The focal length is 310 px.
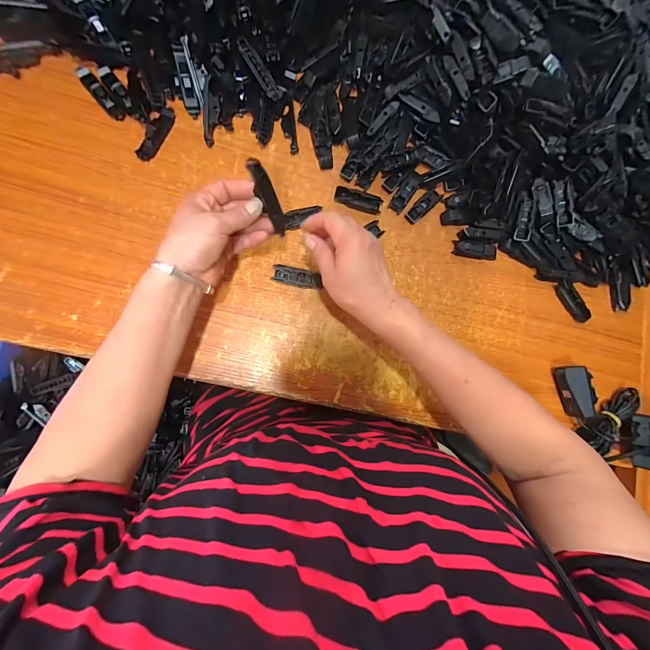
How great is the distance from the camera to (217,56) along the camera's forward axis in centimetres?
38.3

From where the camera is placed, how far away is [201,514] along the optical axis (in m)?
0.206

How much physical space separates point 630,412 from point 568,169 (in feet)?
1.113

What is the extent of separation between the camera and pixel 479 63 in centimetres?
38.7

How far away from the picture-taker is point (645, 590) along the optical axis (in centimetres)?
16.3

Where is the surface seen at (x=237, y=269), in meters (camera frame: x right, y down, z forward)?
(-0.114, -0.071, 0.399)

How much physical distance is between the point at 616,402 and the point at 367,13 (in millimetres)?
648

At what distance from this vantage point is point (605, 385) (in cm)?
44.8

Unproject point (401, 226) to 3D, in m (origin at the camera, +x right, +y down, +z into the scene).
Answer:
(0.110, -0.141, 0.442)

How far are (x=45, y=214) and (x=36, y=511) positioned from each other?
1.091 feet

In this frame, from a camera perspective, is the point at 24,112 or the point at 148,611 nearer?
the point at 148,611

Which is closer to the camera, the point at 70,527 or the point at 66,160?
the point at 70,527

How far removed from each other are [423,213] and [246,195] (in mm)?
251

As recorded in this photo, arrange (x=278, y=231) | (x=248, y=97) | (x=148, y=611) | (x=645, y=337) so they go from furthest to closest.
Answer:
(x=645, y=337) > (x=248, y=97) > (x=278, y=231) > (x=148, y=611)

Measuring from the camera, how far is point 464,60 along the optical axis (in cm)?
39.3

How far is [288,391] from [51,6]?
56.3 cm

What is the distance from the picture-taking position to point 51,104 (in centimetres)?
38.4

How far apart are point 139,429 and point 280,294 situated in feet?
0.705

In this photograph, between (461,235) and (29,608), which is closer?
(29,608)

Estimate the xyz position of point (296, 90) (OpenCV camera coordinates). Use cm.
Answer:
(-3.9, -32.8, 43.1)

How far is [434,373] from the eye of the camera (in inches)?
11.90

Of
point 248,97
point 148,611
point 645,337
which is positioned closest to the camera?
point 148,611

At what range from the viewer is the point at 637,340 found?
47.0cm
